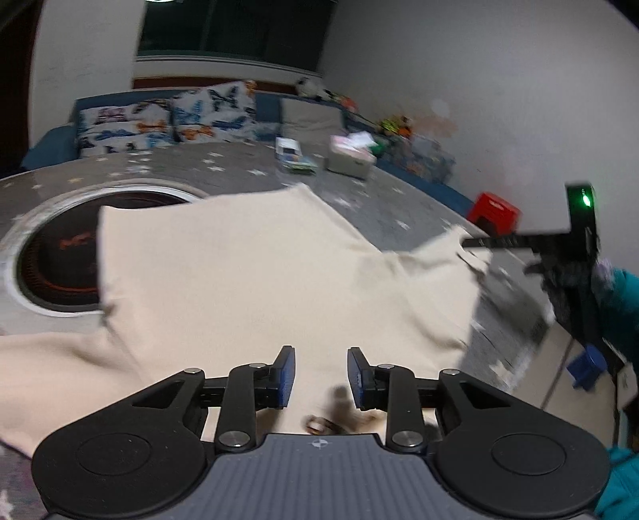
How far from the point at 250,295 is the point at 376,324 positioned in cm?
10.5

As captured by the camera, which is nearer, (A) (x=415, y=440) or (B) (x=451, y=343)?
(A) (x=415, y=440)

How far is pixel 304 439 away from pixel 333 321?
0.549 ft

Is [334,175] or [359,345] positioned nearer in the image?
[359,345]

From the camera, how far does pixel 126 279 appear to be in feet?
0.696

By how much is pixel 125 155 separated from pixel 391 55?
268.0 centimetres

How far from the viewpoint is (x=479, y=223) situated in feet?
5.642

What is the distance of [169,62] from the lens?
5.594ft

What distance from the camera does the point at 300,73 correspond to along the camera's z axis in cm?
260.9

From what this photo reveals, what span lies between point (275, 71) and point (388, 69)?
1101mm

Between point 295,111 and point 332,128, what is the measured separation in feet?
1.193

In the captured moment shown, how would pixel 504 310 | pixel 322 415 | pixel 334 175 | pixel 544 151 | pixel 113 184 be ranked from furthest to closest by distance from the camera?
pixel 544 151 → pixel 334 175 → pixel 113 184 → pixel 504 310 → pixel 322 415

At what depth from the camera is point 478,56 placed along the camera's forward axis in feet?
5.095

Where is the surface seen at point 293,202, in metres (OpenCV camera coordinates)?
(-0.036, -0.104, 0.382)

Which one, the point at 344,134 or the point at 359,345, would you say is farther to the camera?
the point at 344,134

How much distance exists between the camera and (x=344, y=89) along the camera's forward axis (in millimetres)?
2654

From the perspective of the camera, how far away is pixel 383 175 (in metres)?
0.650

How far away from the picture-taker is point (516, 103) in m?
1.494

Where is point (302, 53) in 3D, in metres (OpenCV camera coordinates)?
(-0.206, -2.544, 2.601)

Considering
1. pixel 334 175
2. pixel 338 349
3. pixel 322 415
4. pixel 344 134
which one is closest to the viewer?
pixel 322 415

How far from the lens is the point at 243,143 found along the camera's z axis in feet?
2.070

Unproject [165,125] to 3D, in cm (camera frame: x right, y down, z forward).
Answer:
(-99.5, -99.1, 151.5)

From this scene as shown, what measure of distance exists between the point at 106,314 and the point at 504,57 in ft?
8.476
